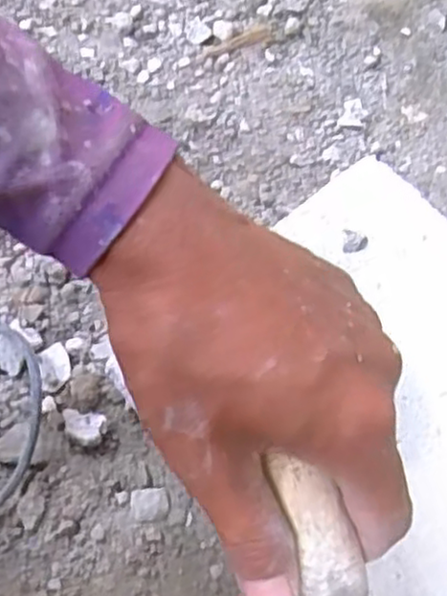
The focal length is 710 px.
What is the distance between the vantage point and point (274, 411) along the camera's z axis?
218 mm

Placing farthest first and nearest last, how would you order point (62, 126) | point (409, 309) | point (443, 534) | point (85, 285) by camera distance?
point (85, 285) > point (409, 309) > point (443, 534) > point (62, 126)

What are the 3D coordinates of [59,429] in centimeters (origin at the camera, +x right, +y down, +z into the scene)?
(-10.0, 8.0, 44.9)

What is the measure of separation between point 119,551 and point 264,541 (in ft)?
0.694

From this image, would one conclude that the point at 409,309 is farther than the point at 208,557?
No

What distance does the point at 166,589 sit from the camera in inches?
16.32

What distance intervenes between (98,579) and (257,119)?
32.0 centimetres

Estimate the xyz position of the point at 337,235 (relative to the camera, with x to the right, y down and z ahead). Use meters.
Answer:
(0.064, -0.035, 0.395)

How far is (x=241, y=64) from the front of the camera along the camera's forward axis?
531mm

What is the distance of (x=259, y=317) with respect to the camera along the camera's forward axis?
8.72 inches

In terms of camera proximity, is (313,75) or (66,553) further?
(313,75)

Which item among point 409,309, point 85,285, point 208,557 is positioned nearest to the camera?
point 409,309

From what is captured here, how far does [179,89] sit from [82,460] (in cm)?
27.3

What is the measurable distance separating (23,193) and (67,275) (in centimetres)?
27.1

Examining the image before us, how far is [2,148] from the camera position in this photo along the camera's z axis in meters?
0.206

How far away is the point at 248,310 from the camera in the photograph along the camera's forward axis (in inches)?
8.71

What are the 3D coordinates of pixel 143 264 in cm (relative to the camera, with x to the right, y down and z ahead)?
(-2.4, -1.0, 21.7)

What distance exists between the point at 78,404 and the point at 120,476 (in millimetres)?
51

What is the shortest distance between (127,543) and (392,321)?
0.655 ft

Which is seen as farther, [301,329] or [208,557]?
[208,557]

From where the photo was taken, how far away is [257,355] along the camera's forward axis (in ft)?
0.712

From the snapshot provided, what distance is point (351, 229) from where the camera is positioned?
1.296 ft

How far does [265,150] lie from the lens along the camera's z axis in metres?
0.508
